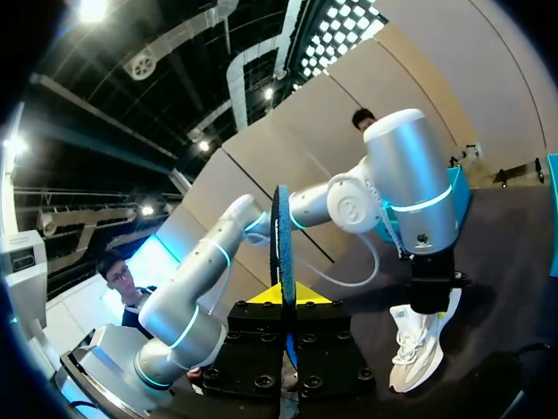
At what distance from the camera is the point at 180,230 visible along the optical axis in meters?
1.839

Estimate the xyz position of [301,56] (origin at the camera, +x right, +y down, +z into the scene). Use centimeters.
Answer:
(59.5, -472.6, 436.3)

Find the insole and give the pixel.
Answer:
[284, 245]

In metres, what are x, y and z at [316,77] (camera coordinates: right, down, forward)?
(0.383, -1.448, 1.656)

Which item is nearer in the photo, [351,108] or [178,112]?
[351,108]

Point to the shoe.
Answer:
(419,339)

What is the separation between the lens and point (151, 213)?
219.98 inches

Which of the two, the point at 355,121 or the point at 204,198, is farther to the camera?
the point at 204,198

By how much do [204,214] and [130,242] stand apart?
529.1 cm

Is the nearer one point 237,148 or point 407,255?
point 407,255

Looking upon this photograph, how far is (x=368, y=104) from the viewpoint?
1.659m

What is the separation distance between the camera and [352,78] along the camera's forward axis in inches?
62.03

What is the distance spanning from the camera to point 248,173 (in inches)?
65.51

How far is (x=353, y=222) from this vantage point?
252mm

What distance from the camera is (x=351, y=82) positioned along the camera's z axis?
160.1cm

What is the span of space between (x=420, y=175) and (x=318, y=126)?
184.8 cm

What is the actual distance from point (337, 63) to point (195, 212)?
7.381 feet

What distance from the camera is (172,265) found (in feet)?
5.281

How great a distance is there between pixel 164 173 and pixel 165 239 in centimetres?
465.6
